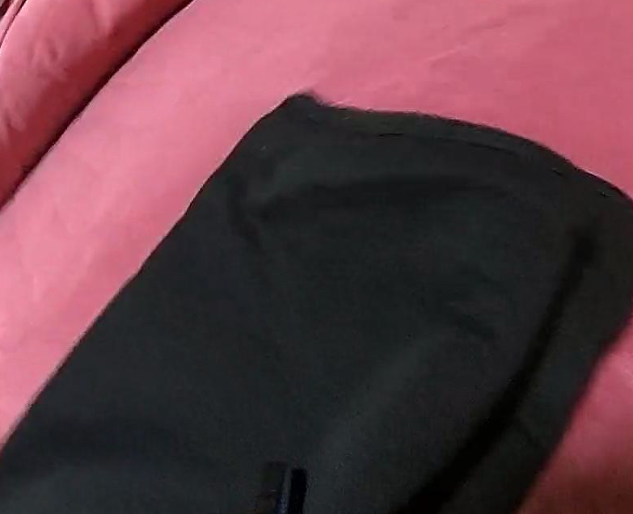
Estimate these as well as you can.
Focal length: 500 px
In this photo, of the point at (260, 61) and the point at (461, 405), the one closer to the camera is the point at (461, 405).
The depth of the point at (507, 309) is 12cm.
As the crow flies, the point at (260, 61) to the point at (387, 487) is 30cm.
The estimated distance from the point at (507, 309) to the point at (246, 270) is 10cm.
